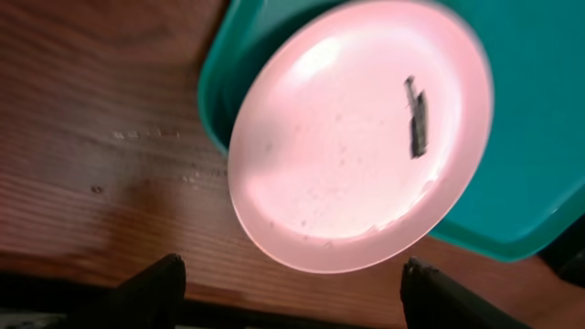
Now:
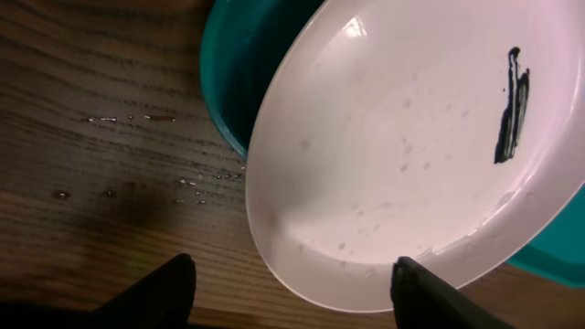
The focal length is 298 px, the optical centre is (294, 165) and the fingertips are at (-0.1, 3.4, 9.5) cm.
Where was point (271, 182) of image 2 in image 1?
[246, 173]
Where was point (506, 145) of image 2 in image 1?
[417, 145]
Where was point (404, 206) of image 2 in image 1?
[347, 190]
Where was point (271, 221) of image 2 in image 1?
[247, 202]
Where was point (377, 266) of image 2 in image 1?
[333, 240]
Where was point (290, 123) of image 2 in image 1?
[256, 133]
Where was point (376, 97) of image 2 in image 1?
[313, 114]
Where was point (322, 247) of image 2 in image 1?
[288, 224]
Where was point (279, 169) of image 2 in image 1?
[251, 164]
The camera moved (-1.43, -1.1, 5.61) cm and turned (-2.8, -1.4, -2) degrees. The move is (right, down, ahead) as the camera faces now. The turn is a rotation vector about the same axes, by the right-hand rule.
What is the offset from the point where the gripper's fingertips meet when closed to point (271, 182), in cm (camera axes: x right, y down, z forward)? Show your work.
Match in image 1: (246, 173)
Lens distortion: small
Without the rotation = (246, 173) rotated by (2.8, 1.4, 2) degrees = (253, 157)
Disparity in y = 157 - 182 = -25 px
Pixels from centre = 157 - 165 = -8 px
Depth = (focal length * move down - pixels from centre * move ahead) / disparity = (298 * (-1.1) - (-8) * 5.61) / (-25) = (-327.8 - (-44.88)) / (-25) = -282.92 / (-25) = 11.3 cm
Right of the camera = (x - centre x) * depth / focal length = (271 - 294) * 11.3 / 298 = -0.9 cm
Down from the camera = (y - centre y) * depth / focal length = (182 - 165) * 11.3 / 298 = 0.6 cm
Offset = (right, down, depth) - fingertips = (-0.9, 0.6, 11.3) - (-0.1, 3.4, 9.5) = (-0.8, -2.8, 1.8) cm
Is that point where the fingertips would close? no
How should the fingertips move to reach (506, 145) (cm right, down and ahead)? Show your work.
Match in image 1: (417, 145)
Lens distortion: small
Without the rotation = (417, 145) rotated by (2.8, 1.4, 2) degrees = (427, 135)
Disparity in x = 427 - 506 = -79 px
Pixels from centre = 427 - 294 = 133 px
Depth = (focal length * move right - pixels from centre * move ahead) / disparity = (298 * (-1.43) - 133 * 5.61) / (-79) = (-426.14 - 746.13) / (-79) = -1172.27 / (-79) = 14.8 cm
Right of the camera ~ 10.7 cm
Down from the camera ~ -1.0 cm
Offset = (right, down, depth) - fingertips = (10.7, -1.0, 14.8) - (-0.1, 3.4, 9.5) = (10.8, -4.4, 5.3) cm
Is that point where the fingertips would close? no
